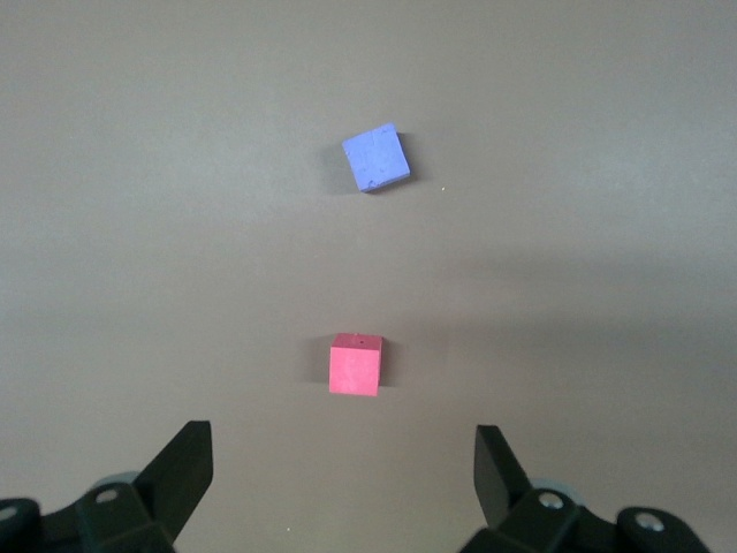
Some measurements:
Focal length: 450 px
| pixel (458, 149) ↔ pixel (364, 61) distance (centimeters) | 15.6 |
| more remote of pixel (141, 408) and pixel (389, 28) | pixel (141, 408) |
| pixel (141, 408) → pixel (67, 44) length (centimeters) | 48.8 |
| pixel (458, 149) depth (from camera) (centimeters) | 54.9 |
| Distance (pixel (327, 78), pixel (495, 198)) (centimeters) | 25.4 |
